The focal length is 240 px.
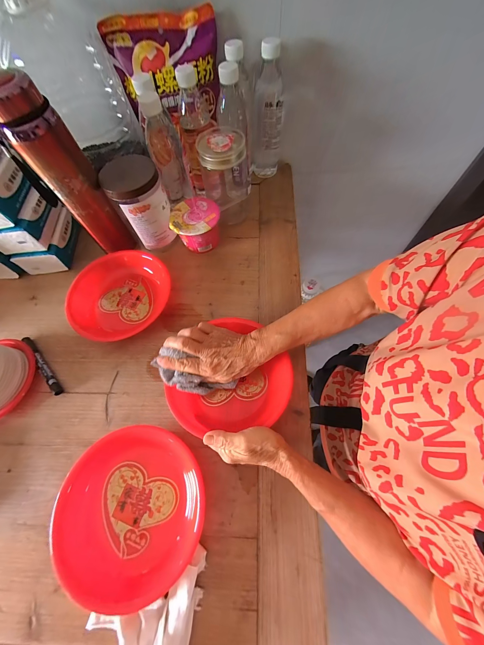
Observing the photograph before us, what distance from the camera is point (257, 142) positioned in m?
0.548

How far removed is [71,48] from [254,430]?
0.705 meters

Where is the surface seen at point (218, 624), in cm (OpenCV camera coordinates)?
(-2.9, 36.6, 29.1)

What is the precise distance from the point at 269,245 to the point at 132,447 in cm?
44.4

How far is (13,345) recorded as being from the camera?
43.1cm

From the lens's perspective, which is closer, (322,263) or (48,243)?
(48,243)

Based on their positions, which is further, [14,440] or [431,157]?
[431,157]

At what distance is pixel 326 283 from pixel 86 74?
982 mm

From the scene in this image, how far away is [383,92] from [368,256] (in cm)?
54.1

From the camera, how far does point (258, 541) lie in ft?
1.056

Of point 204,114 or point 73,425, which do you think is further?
point 204,114

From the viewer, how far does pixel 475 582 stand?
193 millimetres

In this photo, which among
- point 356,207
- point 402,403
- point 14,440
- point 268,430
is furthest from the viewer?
point 356,207

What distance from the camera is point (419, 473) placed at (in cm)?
22.1

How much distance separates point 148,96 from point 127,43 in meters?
0.167

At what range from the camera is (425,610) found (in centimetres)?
22.4

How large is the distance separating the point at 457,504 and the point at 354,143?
0.722 m

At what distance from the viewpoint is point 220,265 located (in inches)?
19.58

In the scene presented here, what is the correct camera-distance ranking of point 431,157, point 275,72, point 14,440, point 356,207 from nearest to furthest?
point 14,440 < point 275,72 < point 431,157 < point 356,207

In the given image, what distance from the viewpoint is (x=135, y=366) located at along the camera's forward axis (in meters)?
0.425

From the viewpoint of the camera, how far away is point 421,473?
22.0 centimetres

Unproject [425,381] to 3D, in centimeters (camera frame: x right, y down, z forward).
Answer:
(17.7, 5.7, 23.2)

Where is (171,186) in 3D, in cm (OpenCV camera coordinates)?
(-14.4, -28.0, 49.5)
